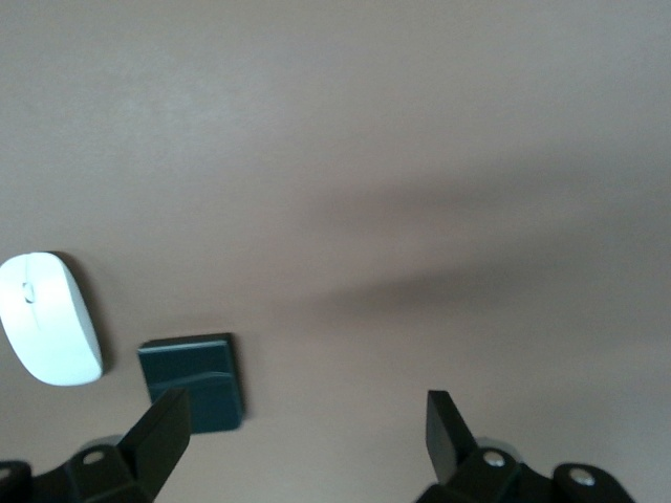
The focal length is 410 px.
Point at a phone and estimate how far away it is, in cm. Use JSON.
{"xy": [194, 378], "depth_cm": 32.5}
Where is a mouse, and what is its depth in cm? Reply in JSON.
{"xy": [47, 320], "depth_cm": 30.3}
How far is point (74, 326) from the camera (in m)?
0.305
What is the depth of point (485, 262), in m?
0.313
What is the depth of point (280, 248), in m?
0.311
